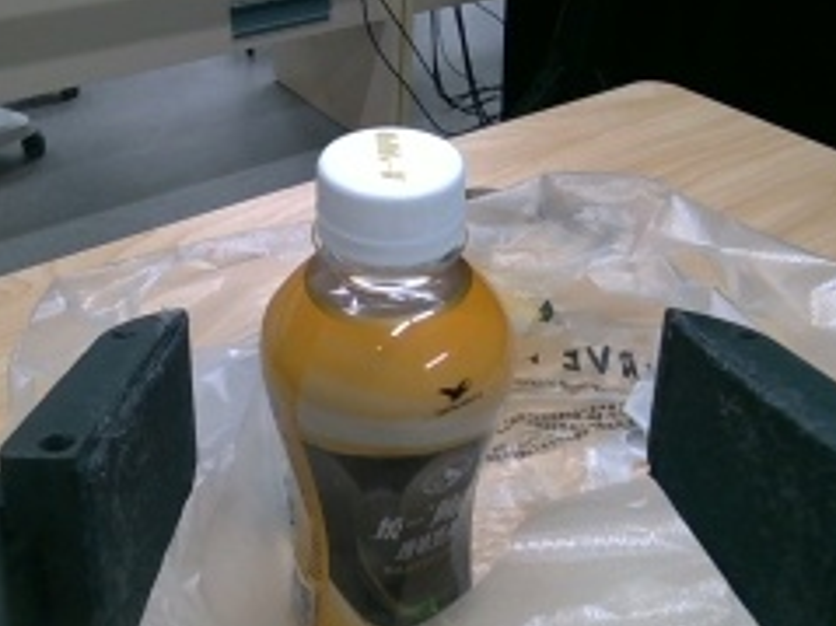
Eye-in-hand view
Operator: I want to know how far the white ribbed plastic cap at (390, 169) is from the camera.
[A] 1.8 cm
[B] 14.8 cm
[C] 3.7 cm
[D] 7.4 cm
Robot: B
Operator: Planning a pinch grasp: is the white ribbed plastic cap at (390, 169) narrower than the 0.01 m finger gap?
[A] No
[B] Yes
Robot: A
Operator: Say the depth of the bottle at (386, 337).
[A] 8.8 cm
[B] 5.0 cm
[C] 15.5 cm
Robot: C
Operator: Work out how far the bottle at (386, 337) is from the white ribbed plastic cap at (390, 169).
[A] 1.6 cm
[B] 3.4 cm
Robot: B
